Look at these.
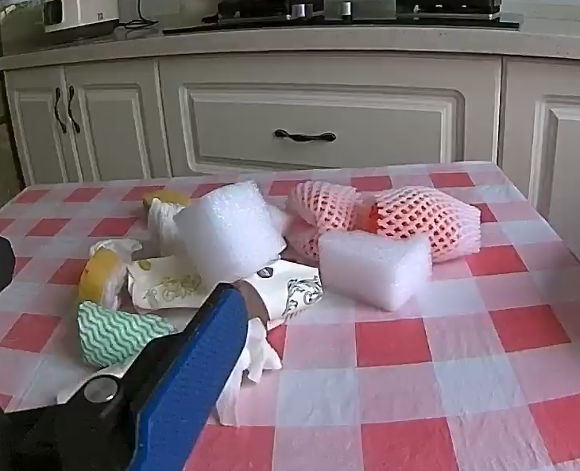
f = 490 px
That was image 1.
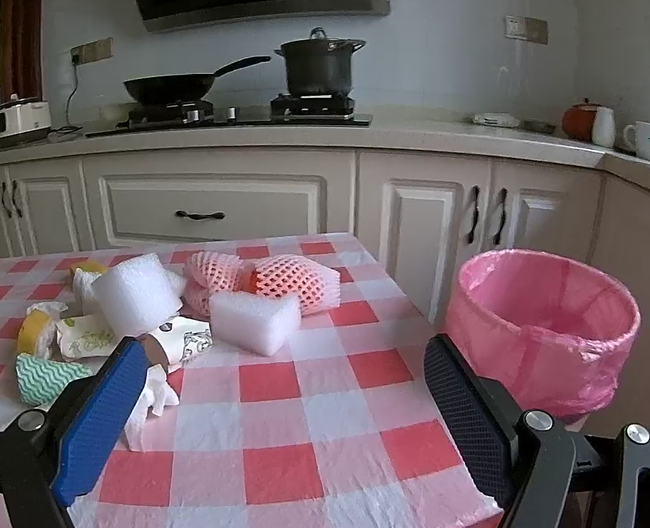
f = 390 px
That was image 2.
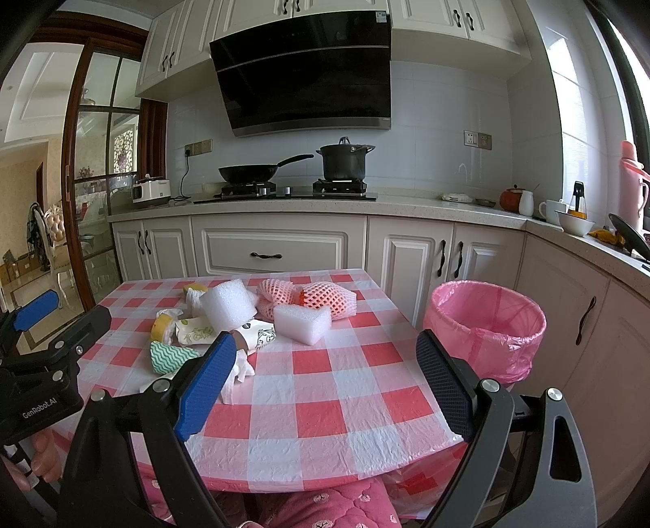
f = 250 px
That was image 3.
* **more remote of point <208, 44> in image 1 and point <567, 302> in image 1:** point <208, 44> in image 1
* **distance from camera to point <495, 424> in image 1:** 29.0 centimeters
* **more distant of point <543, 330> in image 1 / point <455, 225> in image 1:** point <455, 225> in image 1
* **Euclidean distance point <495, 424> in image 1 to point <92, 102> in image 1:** 122.5 centimeters
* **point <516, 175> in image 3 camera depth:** 103.3 centimeters
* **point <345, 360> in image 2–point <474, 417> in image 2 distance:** 32.5 centimeters
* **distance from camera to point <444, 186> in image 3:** 121.4 centimeters
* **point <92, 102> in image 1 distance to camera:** 120.6 centimeters
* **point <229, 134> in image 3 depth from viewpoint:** 136.0 centimeters
